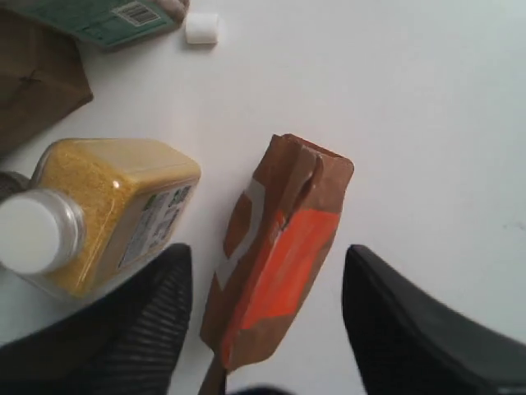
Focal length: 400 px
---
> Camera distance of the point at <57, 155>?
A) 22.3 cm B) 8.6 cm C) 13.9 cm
A
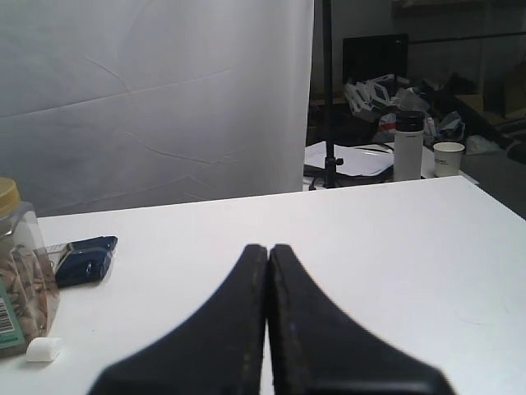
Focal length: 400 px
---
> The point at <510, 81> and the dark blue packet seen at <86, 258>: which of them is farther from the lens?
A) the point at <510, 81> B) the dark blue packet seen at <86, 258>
A
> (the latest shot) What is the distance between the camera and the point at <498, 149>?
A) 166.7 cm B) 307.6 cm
B
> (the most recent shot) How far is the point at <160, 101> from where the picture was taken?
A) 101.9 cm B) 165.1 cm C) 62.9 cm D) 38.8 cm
A
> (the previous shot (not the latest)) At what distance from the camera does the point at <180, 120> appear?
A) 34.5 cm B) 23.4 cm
A
